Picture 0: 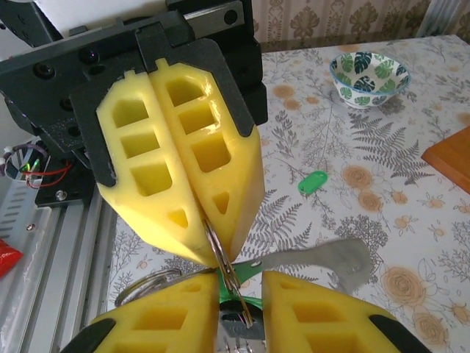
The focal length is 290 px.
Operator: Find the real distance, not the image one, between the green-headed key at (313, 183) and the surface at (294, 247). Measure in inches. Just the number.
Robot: 3.9
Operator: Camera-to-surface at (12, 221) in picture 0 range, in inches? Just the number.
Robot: 14.2
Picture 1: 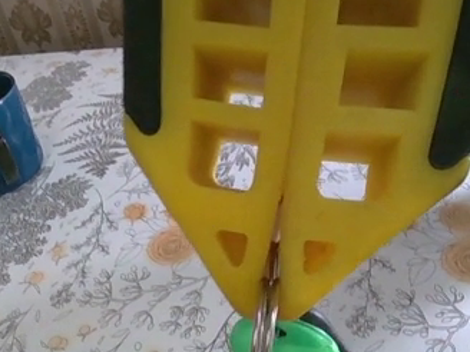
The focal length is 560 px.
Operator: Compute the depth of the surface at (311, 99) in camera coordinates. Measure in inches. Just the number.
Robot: 3.2
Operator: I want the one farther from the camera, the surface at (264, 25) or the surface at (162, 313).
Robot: surface at (162, 313)
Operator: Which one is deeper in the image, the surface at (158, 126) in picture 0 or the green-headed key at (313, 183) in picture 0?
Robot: green-headed key at (313, 183) in picture 0
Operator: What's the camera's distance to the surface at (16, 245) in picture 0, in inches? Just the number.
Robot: 13.3
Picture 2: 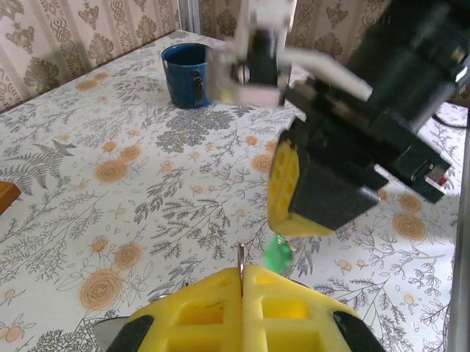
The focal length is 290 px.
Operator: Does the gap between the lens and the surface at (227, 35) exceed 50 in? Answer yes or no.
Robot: no
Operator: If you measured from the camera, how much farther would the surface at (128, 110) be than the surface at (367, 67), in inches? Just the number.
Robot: 14.1
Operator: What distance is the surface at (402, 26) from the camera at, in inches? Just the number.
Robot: 5.6
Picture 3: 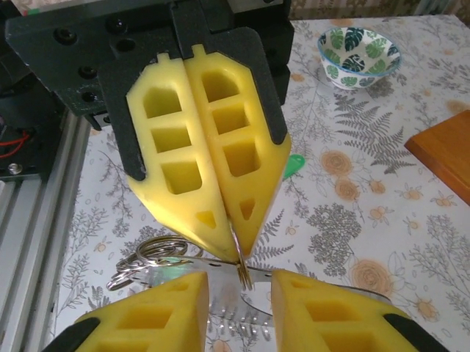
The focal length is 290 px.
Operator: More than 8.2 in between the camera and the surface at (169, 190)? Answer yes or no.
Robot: no
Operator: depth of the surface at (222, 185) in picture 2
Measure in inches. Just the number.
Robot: 15.4
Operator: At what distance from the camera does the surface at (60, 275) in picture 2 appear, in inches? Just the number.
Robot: 11.8
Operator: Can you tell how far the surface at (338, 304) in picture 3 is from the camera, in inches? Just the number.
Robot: 2.8
